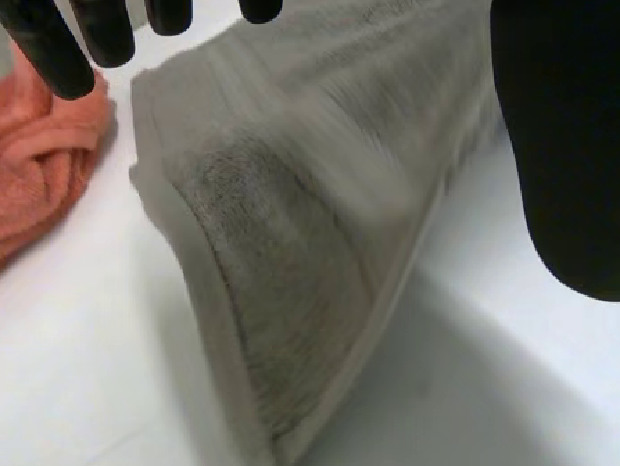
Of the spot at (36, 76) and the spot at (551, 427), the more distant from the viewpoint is the spot at (36, 76).
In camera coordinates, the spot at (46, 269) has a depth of 11.5 inches.
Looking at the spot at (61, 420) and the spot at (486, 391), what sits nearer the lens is the spot at (486, 391).
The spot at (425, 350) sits 6.4 inches from the camera.
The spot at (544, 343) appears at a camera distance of 6.1 inches.
